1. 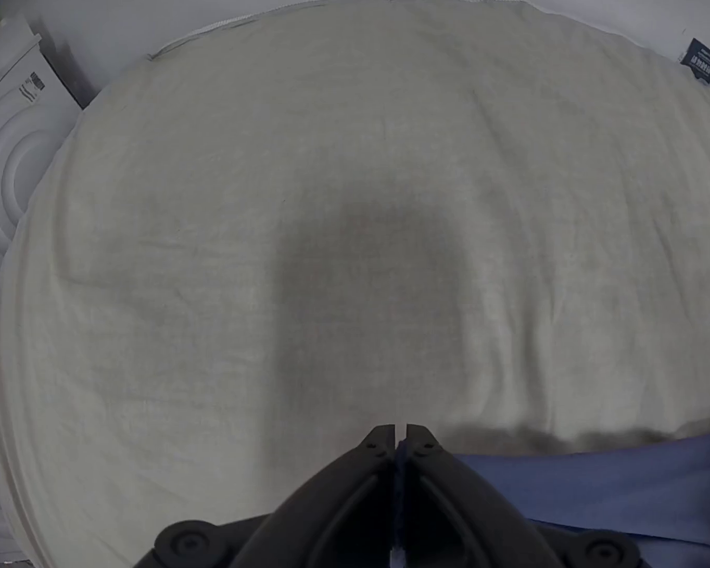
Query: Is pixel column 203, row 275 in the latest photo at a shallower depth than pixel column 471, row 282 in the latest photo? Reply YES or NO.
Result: NO
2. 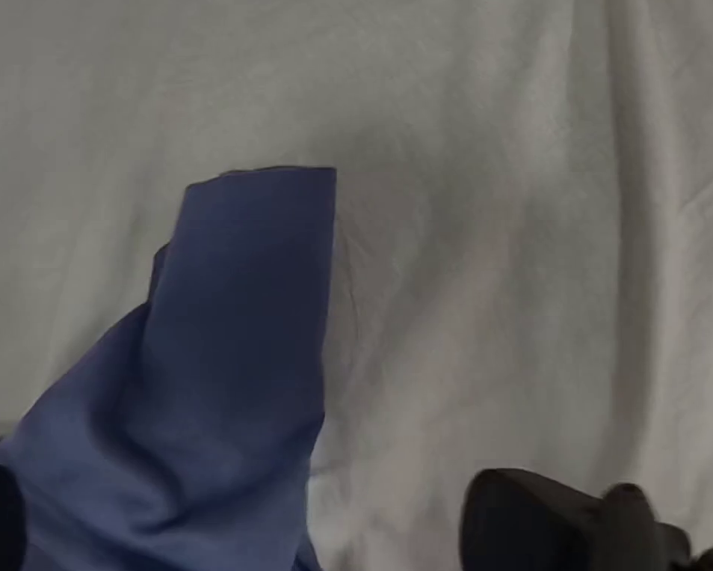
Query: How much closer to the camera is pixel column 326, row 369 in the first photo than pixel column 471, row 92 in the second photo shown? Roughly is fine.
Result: 3 cm
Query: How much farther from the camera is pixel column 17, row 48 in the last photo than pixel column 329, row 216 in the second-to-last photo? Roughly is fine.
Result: 8 cm
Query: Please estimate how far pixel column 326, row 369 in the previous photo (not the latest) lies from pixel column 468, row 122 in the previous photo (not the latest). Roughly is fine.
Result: 21 cm
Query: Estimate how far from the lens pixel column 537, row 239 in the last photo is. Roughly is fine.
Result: 16 cm
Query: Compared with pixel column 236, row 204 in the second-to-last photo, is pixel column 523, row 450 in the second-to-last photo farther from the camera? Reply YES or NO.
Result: NO
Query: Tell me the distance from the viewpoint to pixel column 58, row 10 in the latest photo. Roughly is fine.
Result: 27 cm
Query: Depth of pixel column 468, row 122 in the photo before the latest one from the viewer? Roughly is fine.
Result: 20 cm
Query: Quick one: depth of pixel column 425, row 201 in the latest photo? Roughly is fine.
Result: 17 cm
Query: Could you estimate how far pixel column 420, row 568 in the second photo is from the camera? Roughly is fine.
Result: 14 cm
